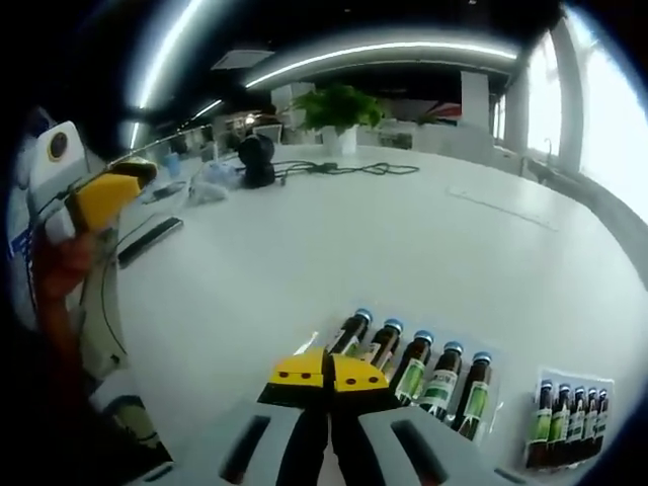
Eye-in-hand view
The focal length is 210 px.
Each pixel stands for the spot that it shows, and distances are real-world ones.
How much distance lies between point 390,209 and point 464,131, point to point?

I'd say 1.49 m.

In terms of distance from the camera, does point 390,209 exceed point 472,184?

no

whats closer to the camera point 459,137 or point 325,81

The closer one is point 459,137.

Is point 223,134 located more distant from the camera compared to point 425,199?

yes

